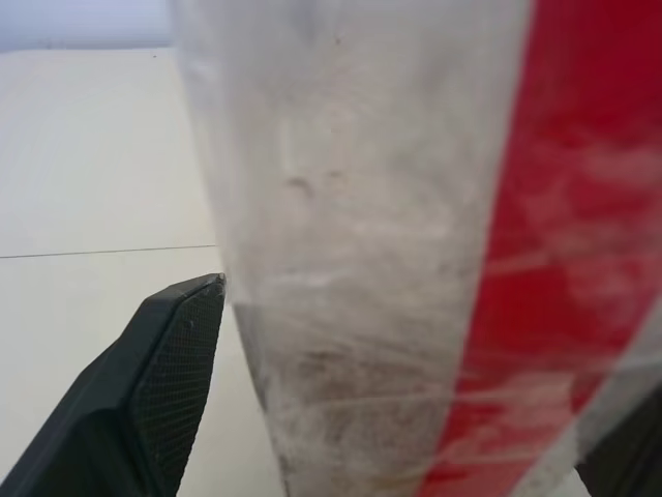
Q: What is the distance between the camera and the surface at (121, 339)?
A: 67 millimetres.
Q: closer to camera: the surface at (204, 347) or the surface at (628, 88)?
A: The surface at (204, 347).
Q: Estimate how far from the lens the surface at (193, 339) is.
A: 79 millimetres.
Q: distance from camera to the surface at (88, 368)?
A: 65 millimetres.
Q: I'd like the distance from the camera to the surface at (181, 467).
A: 73 millimetres.
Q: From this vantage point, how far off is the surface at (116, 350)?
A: 64 millimetres.
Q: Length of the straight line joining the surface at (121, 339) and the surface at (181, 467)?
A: 27 millimetres.
